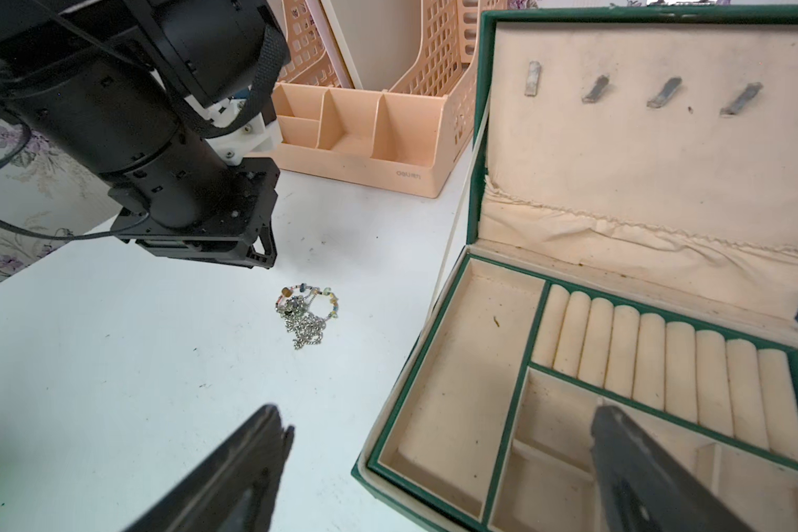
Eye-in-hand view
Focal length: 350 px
(1) If the lid seen at x=717, y=183 slid sideways at a constant speed, which way, left or right, would get it out of the photo later?
Solution: left
(2) If the image were flipped top to bottom before planning, on which side, left or right, would the box seen at x=675, y=214 appear?
Solution: right
